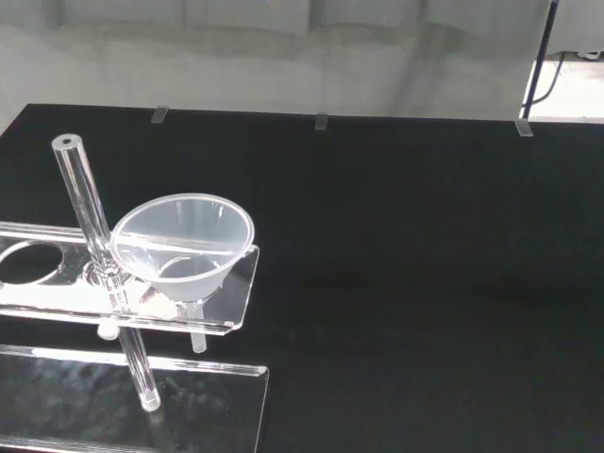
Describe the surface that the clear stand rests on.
a black tabletop or covering
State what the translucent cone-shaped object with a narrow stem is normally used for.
It is used to guide liquids or powders into a container with a narrow opening.
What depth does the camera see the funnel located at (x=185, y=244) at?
~16.1 inches
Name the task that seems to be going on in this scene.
placing or removing a funnel in a clear rack
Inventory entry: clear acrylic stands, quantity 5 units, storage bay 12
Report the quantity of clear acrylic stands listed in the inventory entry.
5 units
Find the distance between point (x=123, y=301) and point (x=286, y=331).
~9.1 inches
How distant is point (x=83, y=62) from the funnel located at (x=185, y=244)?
~40.9 inches
